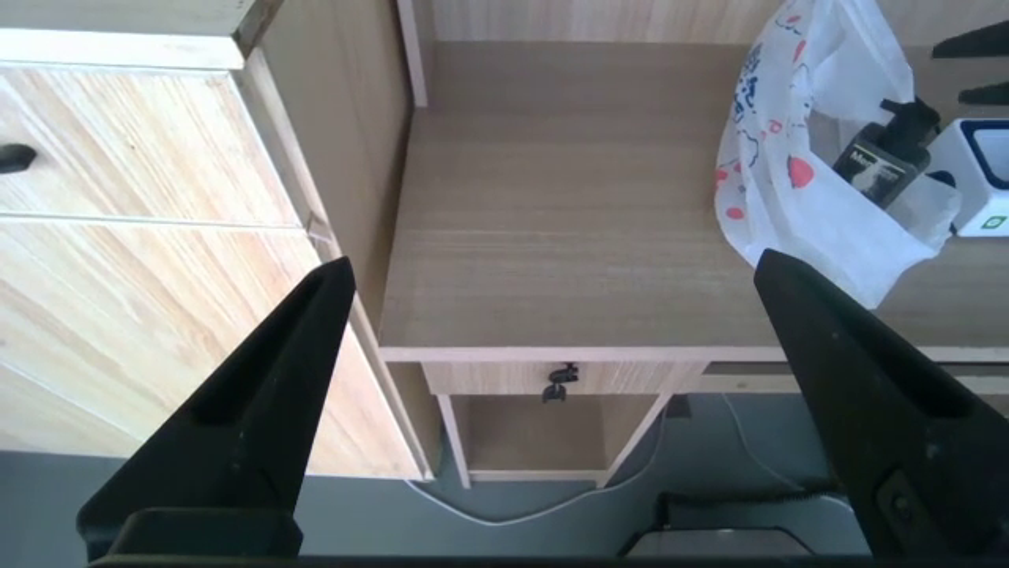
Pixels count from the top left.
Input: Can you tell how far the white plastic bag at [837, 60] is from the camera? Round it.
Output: I'd estimate 56 cm.
